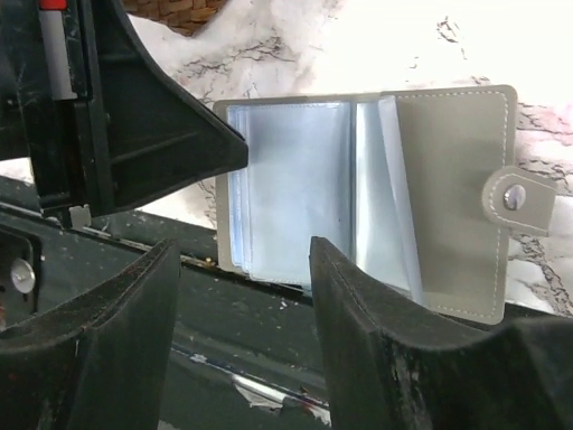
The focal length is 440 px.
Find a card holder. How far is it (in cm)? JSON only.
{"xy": [466, 192], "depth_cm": 21.0}
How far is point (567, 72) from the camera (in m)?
0.185
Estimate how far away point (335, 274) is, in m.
0.107
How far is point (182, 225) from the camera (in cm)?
29.7
